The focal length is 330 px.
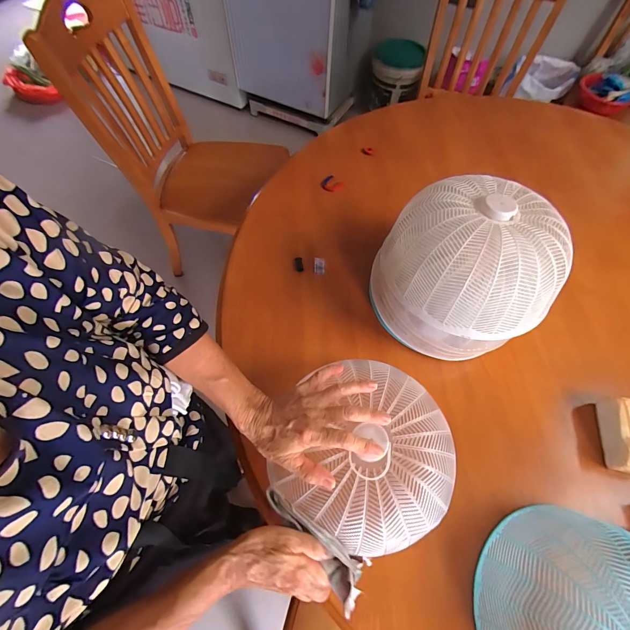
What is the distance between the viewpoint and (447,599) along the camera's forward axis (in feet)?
1.290

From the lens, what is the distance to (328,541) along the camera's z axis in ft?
1.120

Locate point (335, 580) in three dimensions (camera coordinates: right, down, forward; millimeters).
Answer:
(21, 273, 337)

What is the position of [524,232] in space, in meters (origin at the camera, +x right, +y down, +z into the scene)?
(0.254, -0.101, 0.399)

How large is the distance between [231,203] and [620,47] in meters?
1.907

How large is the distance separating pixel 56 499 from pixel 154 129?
1227mm

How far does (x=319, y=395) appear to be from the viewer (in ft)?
1.247

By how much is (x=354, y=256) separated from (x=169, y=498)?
468 millimetres

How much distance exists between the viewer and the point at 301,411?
1.217ft

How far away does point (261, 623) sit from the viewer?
35.81 inches

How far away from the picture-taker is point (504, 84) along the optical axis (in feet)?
5.174

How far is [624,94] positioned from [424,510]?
1.900 meters

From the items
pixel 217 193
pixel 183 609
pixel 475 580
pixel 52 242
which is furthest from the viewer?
pixel 217 193

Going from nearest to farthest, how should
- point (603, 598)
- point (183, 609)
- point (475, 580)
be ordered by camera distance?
point (183, 609), point (603, 598), point (475, 580)

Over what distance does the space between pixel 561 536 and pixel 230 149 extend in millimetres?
1387

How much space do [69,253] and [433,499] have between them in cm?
42.5

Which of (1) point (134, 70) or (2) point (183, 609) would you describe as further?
(1) point (134, 70)

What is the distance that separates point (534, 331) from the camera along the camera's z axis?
1.759 ft

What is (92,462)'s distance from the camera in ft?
0.736

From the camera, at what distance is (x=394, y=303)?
0.492 m

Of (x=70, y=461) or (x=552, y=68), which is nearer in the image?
(x=70, y=461)

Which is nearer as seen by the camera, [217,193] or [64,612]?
[64,612]

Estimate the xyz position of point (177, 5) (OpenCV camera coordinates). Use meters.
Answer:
(-0.712, -1.600, 1.695)
